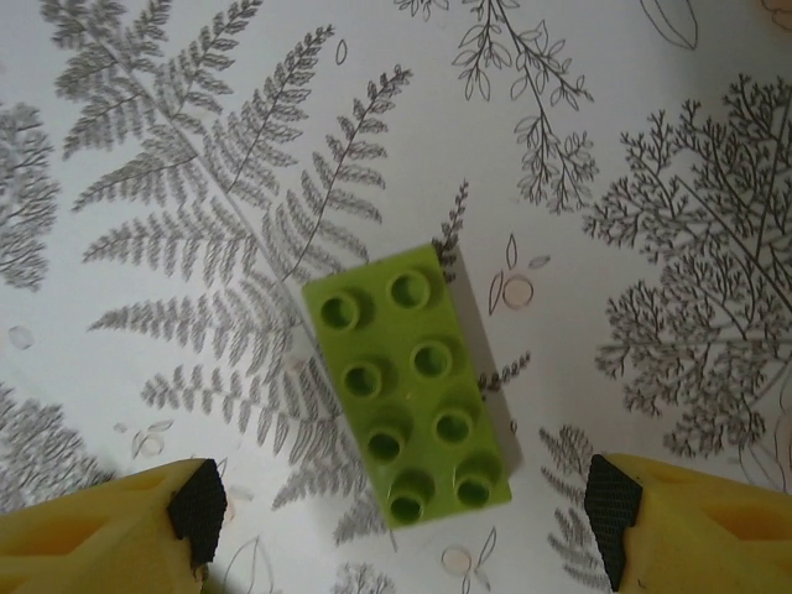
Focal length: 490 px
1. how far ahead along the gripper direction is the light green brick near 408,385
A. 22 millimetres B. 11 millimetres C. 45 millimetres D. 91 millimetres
A
